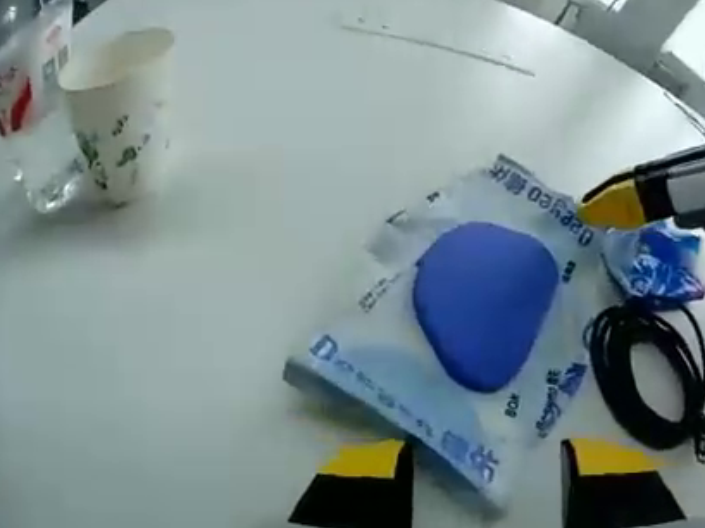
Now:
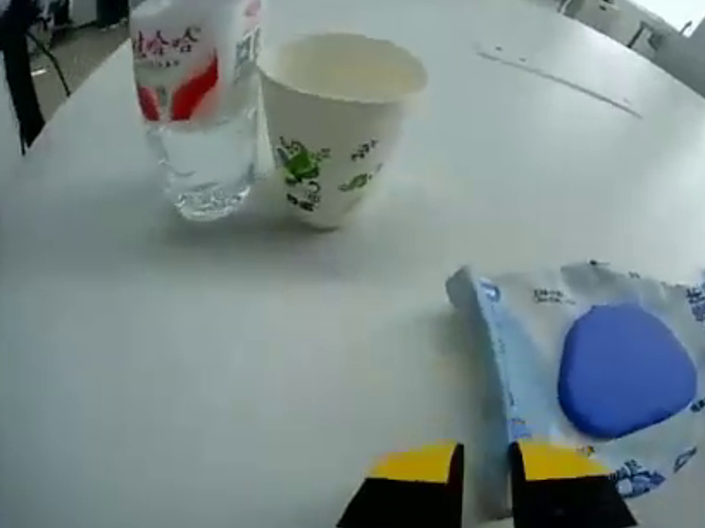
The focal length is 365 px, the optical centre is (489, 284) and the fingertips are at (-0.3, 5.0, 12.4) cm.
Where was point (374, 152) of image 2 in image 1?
[131, 126]
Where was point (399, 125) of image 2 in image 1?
[144, 97]
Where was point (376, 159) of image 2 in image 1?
[139, 131]
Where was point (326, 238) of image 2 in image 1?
[123, 212]
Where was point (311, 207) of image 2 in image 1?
[106, 186]
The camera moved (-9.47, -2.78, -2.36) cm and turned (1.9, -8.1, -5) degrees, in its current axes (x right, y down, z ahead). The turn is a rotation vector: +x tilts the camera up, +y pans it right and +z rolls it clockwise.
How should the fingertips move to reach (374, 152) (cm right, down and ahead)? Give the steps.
In image 1: (131, 126)
Lens distortion: too large to triangulate
Depth ≈ 13.9 cm
Right of the camera ≈ -4.7 cm
Down from the camera ≈ -5.5 cm
Offset = (right, down, depth) - fingertips = (-4.7, -5.5, 13.9) - (-0.3, 5.0, 12.4) = (-4.4, -10.5, 1.5) cm
Between the fingers? no
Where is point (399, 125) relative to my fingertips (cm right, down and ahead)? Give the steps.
In image 1: (144, 97)
Lens distortion: too large to triangulate
Depth ≈ 13.7 cm
Right of the camera ≈ -3.7 cm
Down from the camera ≈ -6.6 cm
Offset = (right, down, depth) - fingertips = (-3.7, -6.6, 13.7) - (-0.3, 5.0, 12.4) = (-3.4, -11.6, 1.3) cm
Between the fingers? no
